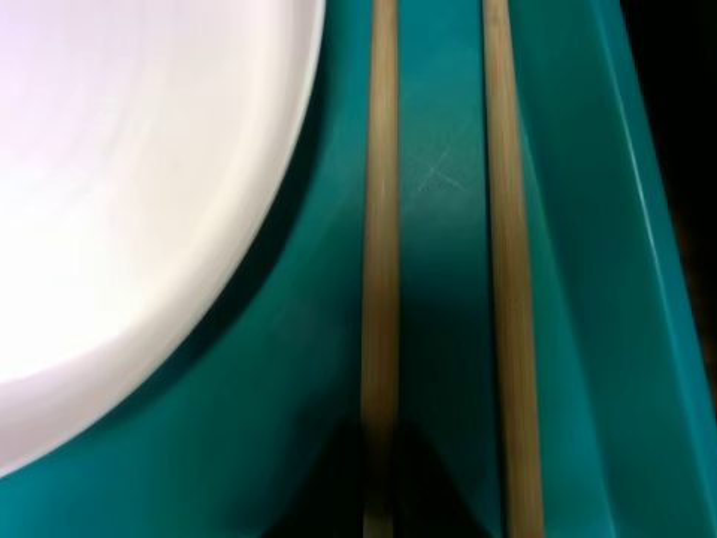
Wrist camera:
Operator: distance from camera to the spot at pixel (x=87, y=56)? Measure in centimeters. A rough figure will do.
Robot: 11 centimeters
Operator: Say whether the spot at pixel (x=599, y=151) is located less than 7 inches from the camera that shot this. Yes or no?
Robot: Yes
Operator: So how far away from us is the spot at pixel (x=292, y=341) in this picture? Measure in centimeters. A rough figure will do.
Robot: 10 centimeters
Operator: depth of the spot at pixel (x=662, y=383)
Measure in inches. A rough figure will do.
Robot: 3 inches
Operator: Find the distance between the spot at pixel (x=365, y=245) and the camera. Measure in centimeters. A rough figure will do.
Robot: 10 centimeters
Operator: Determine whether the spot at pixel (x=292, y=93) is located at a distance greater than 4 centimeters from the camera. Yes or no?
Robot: Yes
